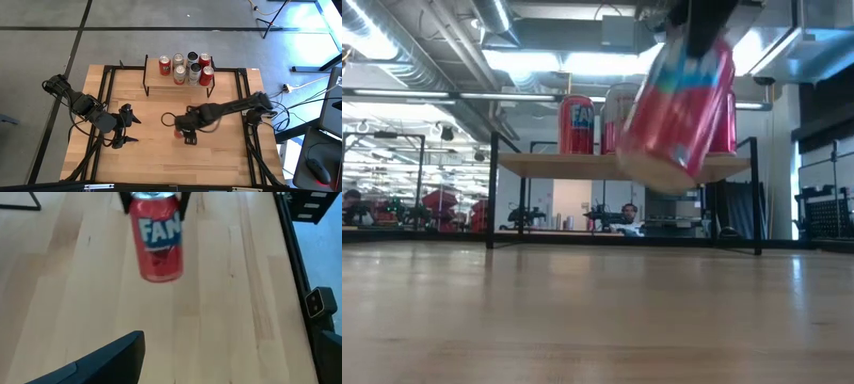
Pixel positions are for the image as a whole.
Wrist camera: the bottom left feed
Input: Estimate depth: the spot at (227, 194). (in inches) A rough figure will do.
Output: Around 23 inches.
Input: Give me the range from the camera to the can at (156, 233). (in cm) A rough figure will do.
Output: 31 centimetres from the camera.
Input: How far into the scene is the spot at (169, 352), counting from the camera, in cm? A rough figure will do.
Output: I'd estimate 40 centimetres.
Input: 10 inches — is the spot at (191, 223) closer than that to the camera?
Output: no
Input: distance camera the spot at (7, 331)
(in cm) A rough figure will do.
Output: 42 centimetres from the camera.
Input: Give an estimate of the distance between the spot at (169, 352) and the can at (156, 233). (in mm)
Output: The distance is about 192 millimetres.
